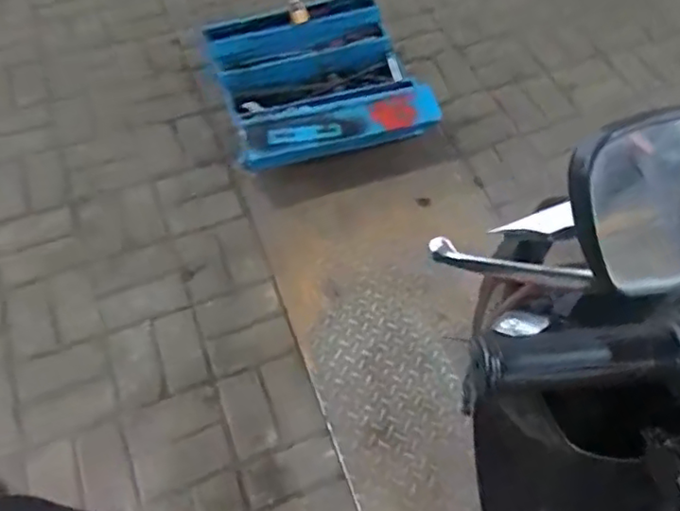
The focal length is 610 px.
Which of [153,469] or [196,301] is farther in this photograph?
[196,301]

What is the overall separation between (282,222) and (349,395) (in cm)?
53.6

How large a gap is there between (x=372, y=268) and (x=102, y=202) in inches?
29.95

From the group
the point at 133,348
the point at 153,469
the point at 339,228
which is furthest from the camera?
the point at 339,228

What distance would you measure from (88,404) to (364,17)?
134.1cm

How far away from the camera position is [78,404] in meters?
1.417

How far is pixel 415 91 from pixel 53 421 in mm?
1211

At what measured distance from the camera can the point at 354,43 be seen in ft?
6.335

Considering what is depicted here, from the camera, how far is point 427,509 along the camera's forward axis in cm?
128.4

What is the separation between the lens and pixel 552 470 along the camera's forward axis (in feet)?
3.183

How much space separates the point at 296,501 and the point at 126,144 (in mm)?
1173

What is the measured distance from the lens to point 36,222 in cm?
168.2

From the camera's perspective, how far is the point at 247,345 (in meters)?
1.518

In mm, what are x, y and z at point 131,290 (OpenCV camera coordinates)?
(-526, 88, 1600)

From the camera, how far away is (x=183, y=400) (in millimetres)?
1441

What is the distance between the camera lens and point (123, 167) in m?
1.834

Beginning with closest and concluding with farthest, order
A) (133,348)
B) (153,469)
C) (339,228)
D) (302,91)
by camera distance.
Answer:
(153,469) → (133,348) → (339,228) → (302,91)

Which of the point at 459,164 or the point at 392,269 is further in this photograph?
the point at 459,164

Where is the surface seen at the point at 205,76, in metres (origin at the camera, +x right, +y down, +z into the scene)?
(-0.423, -0.567, 1.994)

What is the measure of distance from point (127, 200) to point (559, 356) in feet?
5.296

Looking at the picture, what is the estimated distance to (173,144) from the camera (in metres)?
1.876

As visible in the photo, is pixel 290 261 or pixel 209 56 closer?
pixel 290 261

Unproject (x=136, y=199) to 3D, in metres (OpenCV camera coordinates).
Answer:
(-0.562, -0.156, 1.755)
